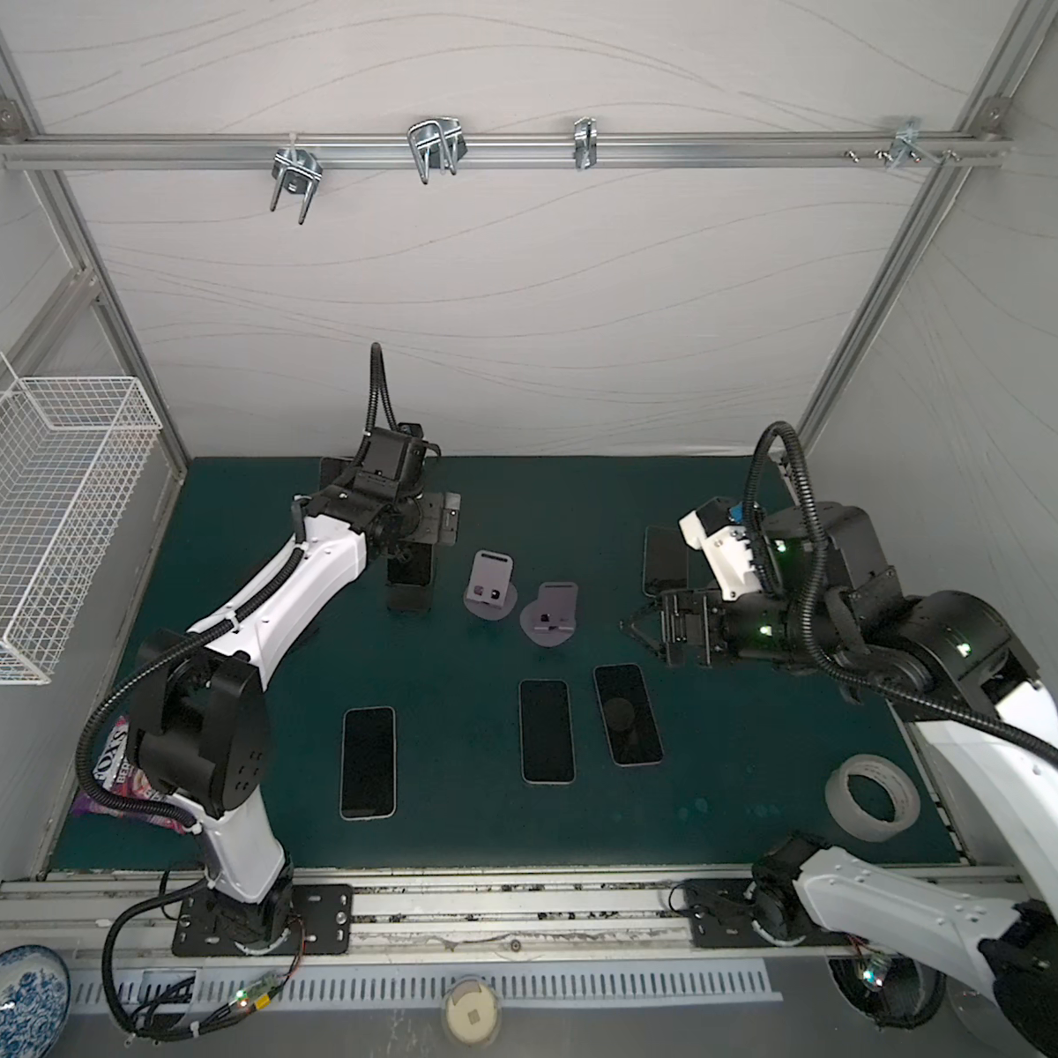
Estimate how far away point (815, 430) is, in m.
1.201
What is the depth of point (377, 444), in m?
0.686
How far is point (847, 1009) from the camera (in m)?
0.702
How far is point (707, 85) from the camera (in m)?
0.789
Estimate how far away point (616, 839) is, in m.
0.818
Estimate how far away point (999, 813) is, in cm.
41.6
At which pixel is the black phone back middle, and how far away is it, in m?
(406, 569), 1.009 m
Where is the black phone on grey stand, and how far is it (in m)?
(546, 707), 0.935 m
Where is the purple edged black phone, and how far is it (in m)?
(629, 704), 0.950 m
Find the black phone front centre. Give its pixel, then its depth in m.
(368, 793), 0.846 m
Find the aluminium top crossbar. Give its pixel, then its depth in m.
(13, 147), 0.781 m
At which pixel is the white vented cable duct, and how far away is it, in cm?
(249, 989), 69.7 cm
